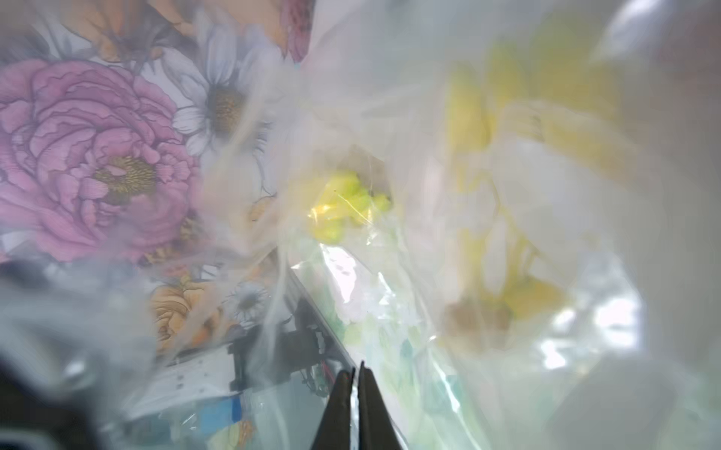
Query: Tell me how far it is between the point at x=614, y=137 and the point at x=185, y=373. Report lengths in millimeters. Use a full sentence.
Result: The point at x=614, y=137 and the point at x=185, y=373 are 506 mm apart.
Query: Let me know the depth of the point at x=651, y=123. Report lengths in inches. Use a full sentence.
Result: The range from the camera to the point at x=651, y=123 is 5.8 in.
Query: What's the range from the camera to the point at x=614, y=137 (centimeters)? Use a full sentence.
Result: The point at x=614, y=137 lies at roughly 15.9 cm from the camera.
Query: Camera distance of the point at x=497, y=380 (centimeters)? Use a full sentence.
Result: Seen from the camera, the point at x=497, y=380 lies at a depth of 22.0 cm.
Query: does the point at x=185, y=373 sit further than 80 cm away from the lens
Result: No
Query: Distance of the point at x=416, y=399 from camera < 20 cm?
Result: No
